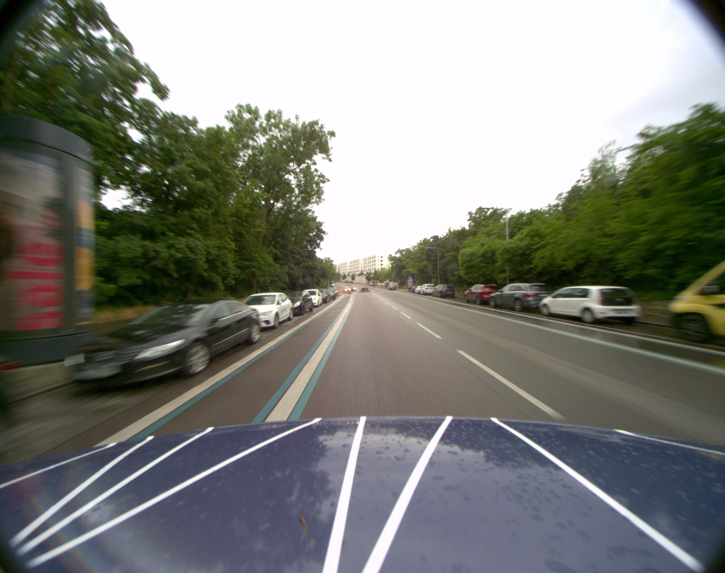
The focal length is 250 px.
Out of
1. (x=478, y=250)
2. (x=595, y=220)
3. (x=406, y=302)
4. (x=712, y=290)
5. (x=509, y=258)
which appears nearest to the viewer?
(x=712, y=290)

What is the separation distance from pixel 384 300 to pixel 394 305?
6.77m

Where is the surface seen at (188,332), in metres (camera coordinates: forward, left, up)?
(4.96, 3.41, -0.84)

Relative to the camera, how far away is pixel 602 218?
1338 centimetres

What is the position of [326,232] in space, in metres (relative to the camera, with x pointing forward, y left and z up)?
(45.90, 6.70, 10.18)

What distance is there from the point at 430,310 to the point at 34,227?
1642 centimetres

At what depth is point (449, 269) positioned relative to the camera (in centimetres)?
4006

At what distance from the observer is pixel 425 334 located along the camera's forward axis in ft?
27.9

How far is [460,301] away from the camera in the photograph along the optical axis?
83.6ft

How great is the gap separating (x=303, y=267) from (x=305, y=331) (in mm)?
34472

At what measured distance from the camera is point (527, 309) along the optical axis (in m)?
14.0

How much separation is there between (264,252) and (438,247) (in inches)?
1230

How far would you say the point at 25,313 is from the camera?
15.9ft

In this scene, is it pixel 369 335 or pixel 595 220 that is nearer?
pixel 369 335

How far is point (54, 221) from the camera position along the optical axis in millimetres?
5145

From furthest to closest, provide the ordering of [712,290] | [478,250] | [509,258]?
[478,250] > [509,258] > [712,290]

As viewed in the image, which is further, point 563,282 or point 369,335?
point 563,282

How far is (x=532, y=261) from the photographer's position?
18087mm

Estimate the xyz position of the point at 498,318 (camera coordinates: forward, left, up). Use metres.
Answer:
(12.47, -6.57, -1.44)

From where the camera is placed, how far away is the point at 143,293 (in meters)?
13.7

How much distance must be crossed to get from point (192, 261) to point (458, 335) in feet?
43.5

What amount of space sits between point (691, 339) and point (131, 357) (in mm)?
12364
